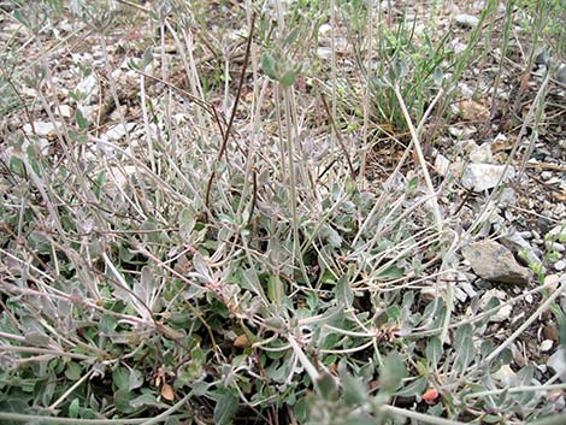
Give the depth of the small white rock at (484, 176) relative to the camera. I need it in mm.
808 millimeters.
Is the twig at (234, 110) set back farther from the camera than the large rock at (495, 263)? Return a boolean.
False
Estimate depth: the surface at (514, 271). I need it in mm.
719 millimeters.
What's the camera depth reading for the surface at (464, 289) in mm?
719 millimeters.
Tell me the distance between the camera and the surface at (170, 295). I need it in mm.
659 millimeters.
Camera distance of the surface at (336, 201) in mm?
711 millimeters.
